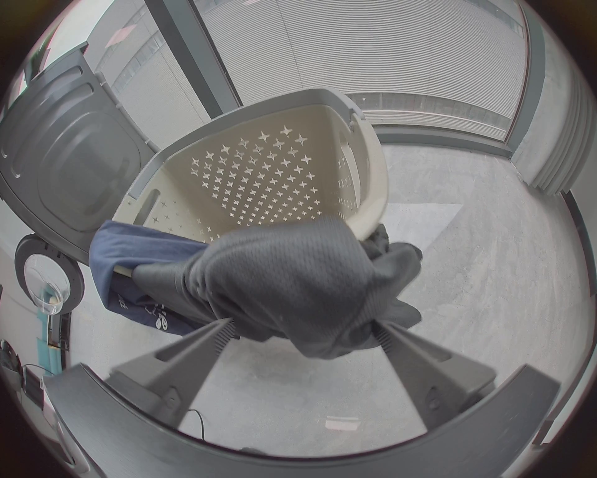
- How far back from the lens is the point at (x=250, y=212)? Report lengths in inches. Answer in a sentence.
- It's about 16.7 inches away.
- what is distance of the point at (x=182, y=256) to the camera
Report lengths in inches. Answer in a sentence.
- It's 9.9 inches away.
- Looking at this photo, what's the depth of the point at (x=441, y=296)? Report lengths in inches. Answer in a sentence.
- It's about 11.9 inches away.
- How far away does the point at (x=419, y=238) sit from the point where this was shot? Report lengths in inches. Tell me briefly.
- 15.2 inches or so.
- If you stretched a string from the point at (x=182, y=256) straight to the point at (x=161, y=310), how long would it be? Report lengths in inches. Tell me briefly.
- Estimated: 4.0 inches.
